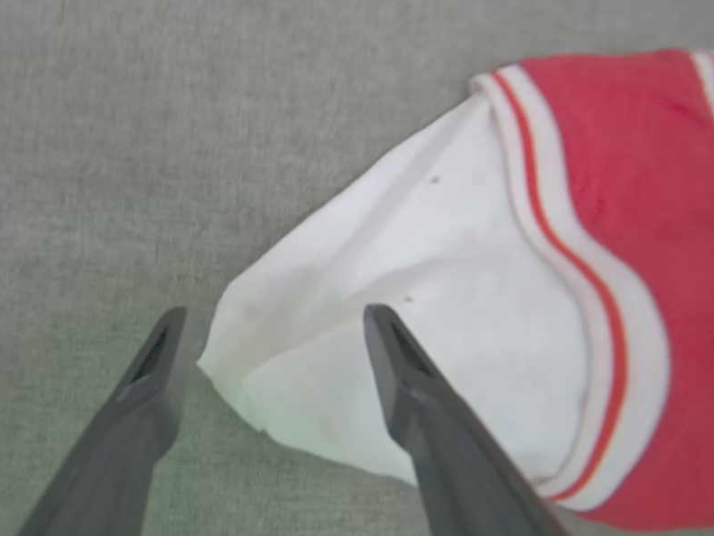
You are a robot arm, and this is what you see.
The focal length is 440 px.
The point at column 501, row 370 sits 0.134 m from the camera.
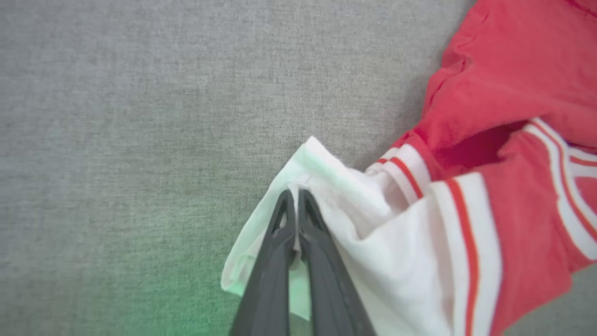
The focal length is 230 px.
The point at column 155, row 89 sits 0.105 m from the camera.
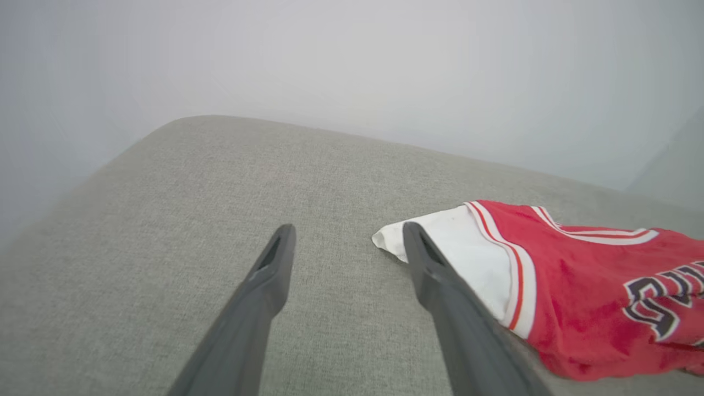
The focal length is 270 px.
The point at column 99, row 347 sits 0.164 m from the camera.
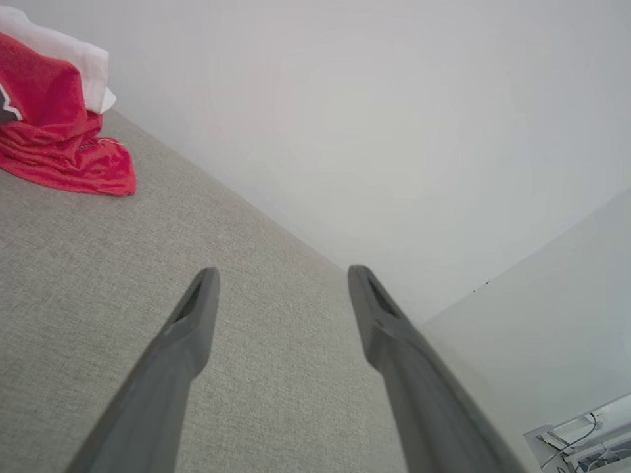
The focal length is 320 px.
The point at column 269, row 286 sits 0.313 m from the camera.
